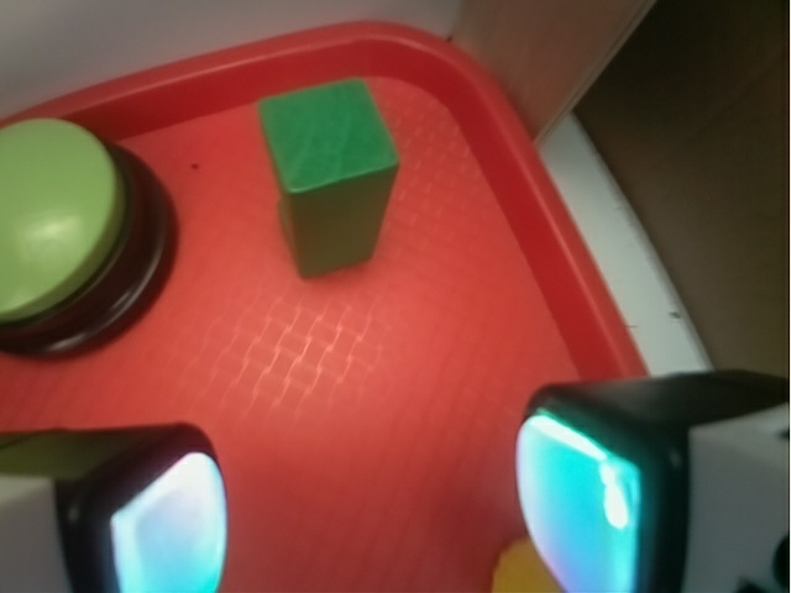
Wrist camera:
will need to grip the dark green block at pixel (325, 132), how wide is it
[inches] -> About 1.2 in
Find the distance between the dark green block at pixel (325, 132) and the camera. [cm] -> About 10.2 cm
